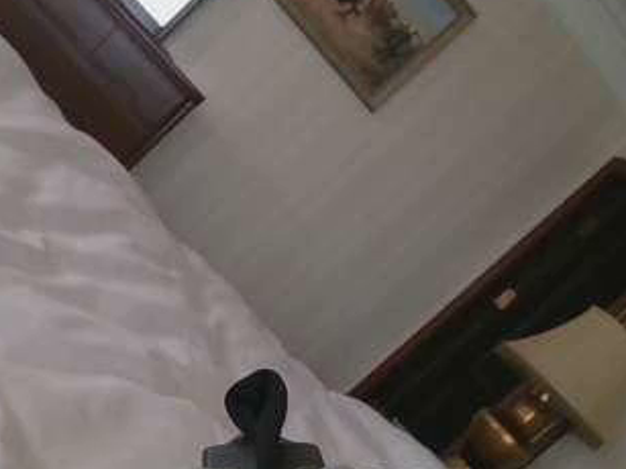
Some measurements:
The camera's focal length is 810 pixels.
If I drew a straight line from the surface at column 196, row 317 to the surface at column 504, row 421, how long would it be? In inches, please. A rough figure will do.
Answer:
76
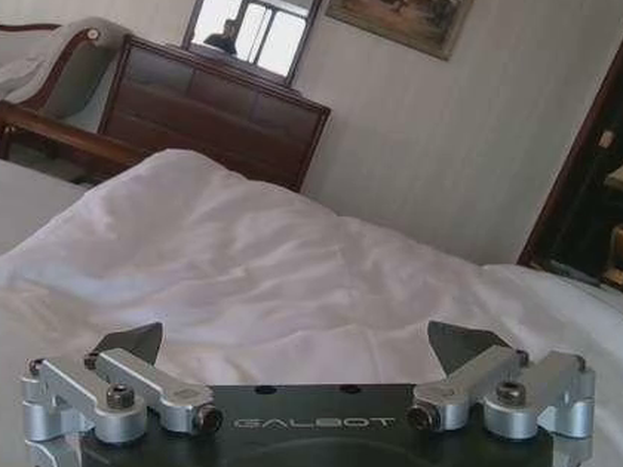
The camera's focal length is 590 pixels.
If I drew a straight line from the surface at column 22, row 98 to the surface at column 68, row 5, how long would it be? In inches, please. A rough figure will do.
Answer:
36
